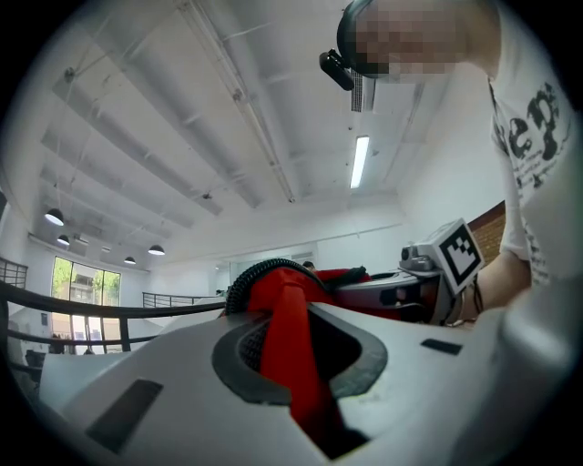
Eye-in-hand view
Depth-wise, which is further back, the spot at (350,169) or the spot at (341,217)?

the spot at (341,217)

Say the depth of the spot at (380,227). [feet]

~11.1 feet

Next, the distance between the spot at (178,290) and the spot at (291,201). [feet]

~18.5 feet

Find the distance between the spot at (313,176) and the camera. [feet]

~11.0 feet

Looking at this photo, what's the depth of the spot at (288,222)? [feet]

~13.2 feet

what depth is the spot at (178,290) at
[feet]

~14.2 feet

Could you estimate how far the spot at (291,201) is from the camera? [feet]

~13.3 feet

